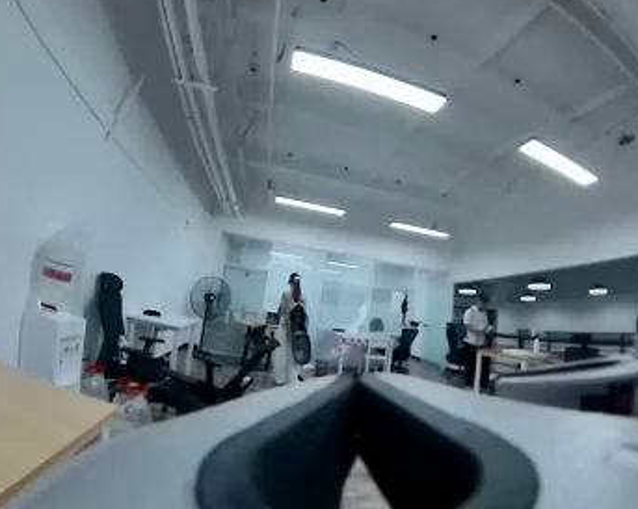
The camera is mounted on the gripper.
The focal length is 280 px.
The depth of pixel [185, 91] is 2.19 m.
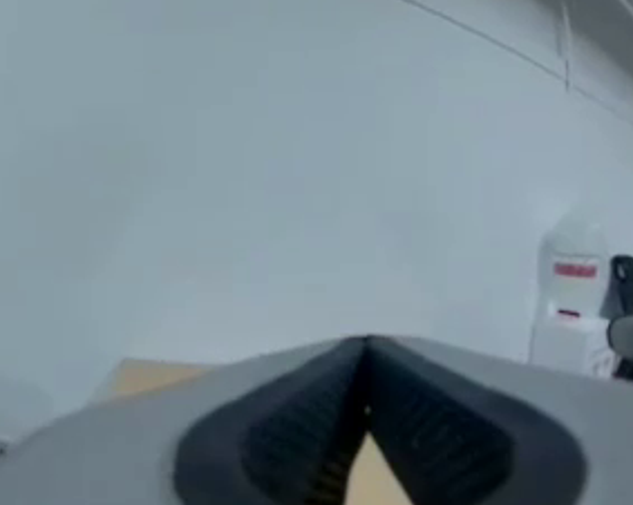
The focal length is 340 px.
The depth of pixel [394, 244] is 1.18 m.
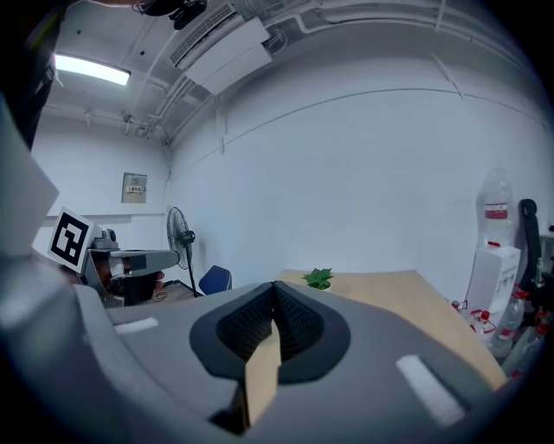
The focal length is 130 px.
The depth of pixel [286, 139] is 1.07 m.
